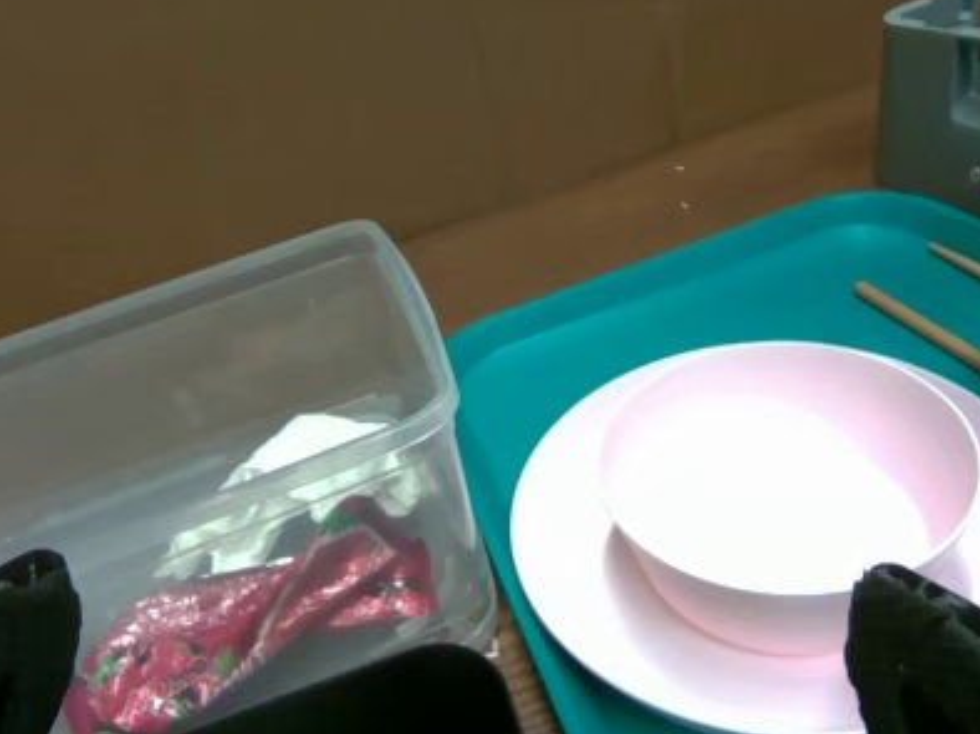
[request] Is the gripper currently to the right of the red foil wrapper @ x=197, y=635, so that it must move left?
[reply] yes
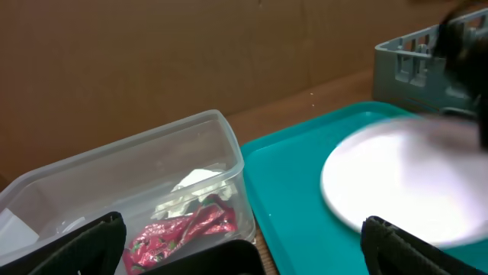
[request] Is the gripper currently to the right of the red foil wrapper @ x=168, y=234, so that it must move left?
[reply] yes
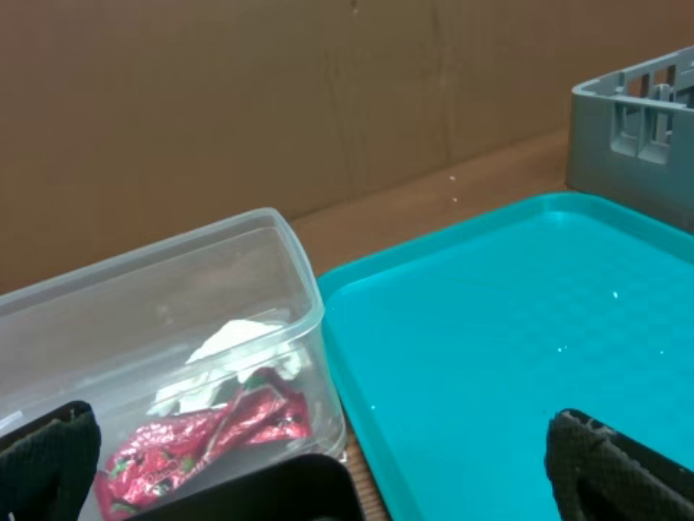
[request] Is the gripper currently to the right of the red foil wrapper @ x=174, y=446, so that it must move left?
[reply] yes
